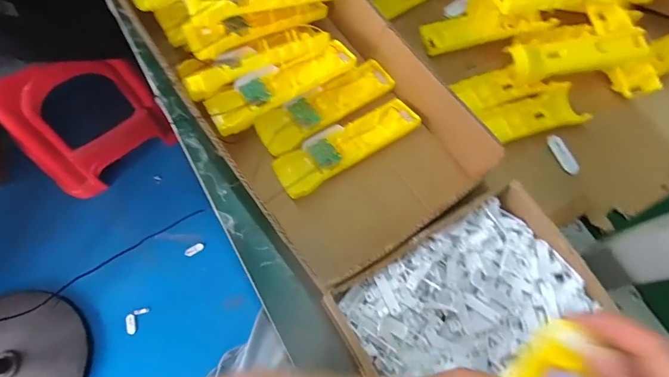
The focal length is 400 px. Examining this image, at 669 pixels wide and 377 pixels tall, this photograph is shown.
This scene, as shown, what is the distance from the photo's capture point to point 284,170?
423mm

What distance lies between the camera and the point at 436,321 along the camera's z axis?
0.36 m

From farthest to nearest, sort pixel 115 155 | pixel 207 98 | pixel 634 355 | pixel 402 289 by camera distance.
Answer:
pixel 115 155, pixel 207 98, pixel 402 289, pixel 634 355

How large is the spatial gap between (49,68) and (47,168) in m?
0.35

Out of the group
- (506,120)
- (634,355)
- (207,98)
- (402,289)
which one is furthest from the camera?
(506,120)

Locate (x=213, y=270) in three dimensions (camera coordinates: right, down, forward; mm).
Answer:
(-356, 242, 1170)

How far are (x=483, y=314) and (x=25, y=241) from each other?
1.35 metres

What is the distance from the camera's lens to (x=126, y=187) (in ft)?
3.92

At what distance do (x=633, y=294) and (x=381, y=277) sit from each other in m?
0.28

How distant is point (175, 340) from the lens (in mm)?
1112

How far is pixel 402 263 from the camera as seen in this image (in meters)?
0.36

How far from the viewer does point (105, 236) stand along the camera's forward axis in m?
1.24

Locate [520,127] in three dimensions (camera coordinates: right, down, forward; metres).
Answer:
(0.219, -0.071, 0.466)

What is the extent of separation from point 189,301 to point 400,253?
94.8 centimetres

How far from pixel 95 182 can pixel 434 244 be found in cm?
111.0

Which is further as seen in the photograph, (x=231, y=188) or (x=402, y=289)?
(x=231, y=188)

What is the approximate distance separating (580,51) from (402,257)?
13.32 inches

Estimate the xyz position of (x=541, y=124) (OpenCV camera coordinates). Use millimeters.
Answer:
(242, -74, 465)

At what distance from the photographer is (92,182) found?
1148 millimetres

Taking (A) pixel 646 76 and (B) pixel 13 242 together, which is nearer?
(A) pixel 646 76

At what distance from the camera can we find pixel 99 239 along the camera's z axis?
1.24m

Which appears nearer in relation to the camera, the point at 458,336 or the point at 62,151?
the point at 458,336

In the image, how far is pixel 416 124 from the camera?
1.433 ft
